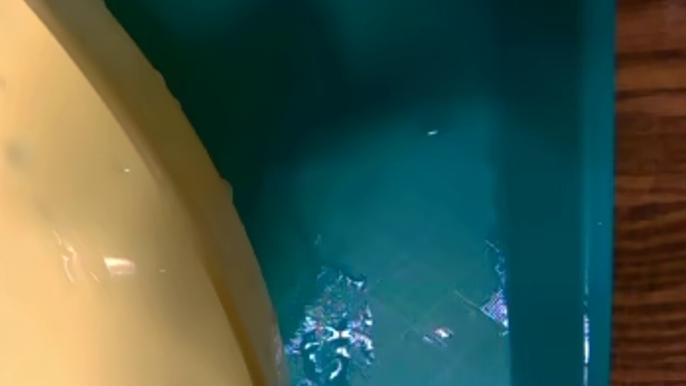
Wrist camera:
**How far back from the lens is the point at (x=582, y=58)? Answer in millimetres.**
The depth is 116 millimetres.

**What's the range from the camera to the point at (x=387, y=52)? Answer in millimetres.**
118 millimetres or so.

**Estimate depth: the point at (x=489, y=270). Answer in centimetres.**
Depth: 13 centimetres.

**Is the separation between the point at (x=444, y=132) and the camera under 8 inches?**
Yes.

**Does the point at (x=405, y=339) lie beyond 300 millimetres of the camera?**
No.

